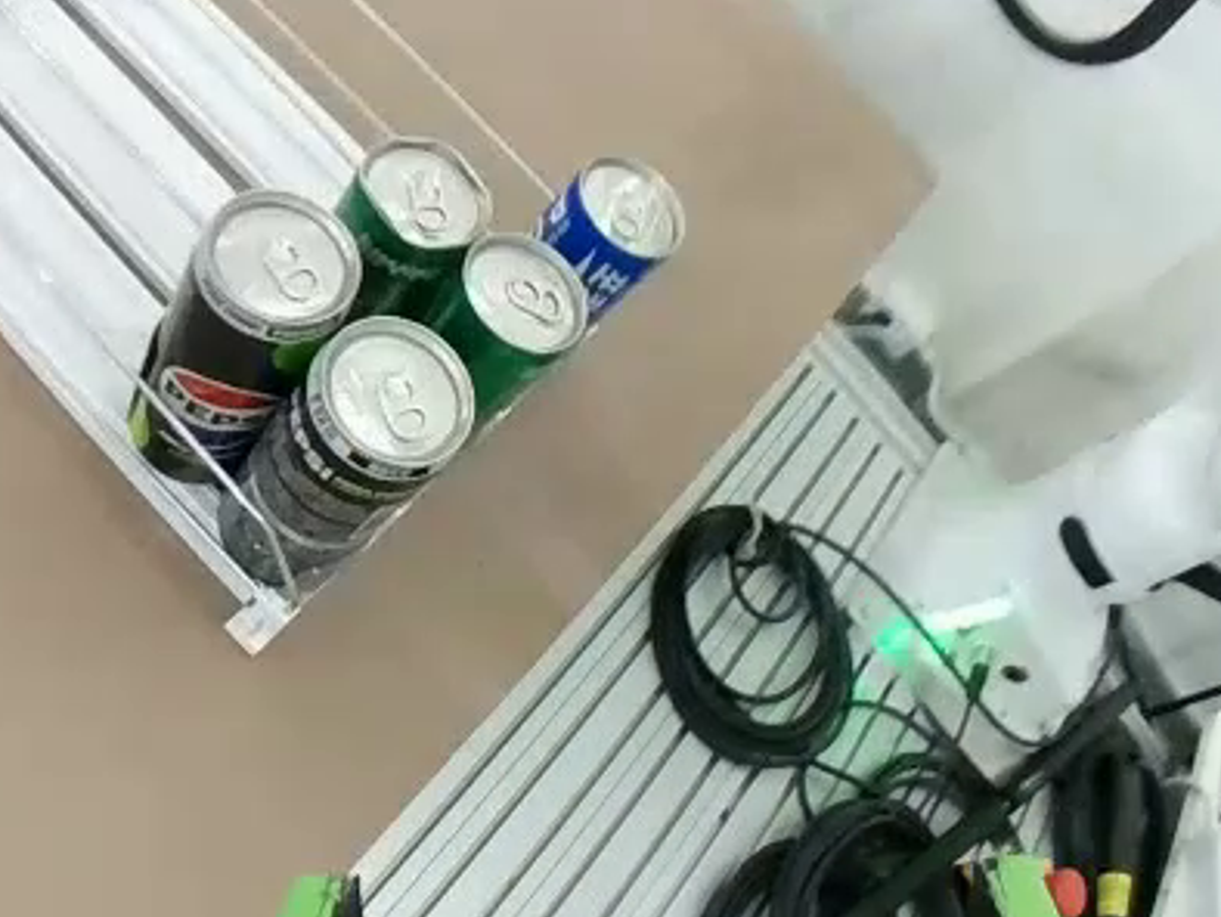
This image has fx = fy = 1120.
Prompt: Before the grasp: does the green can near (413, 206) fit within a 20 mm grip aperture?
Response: Nope

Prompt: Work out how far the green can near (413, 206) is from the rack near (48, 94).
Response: 237 mm

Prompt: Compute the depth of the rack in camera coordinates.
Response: 493 mm

